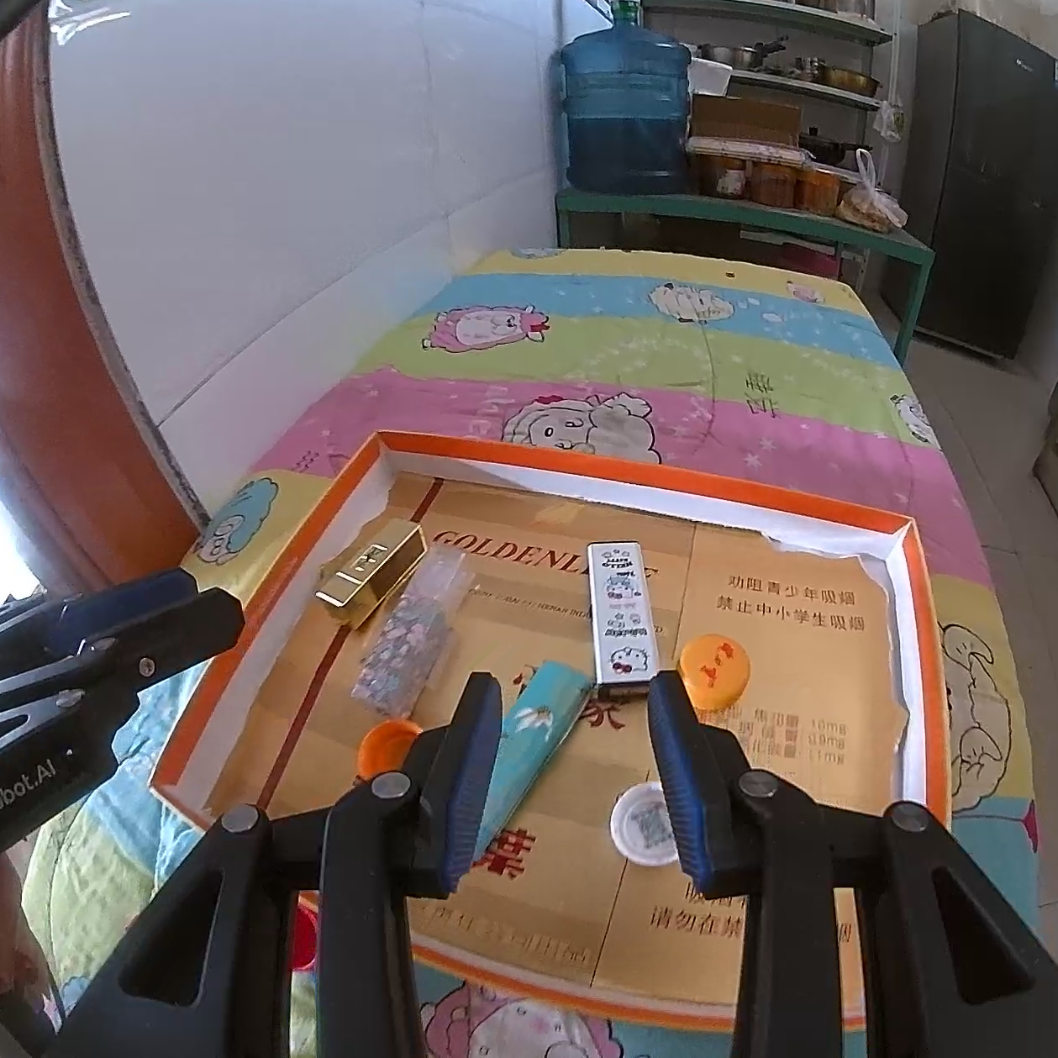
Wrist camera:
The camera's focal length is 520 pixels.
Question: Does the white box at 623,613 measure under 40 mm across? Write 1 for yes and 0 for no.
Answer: 1

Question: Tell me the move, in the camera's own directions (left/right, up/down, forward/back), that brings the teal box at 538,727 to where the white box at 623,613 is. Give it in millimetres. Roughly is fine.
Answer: right 33 / up 39 / forward 30

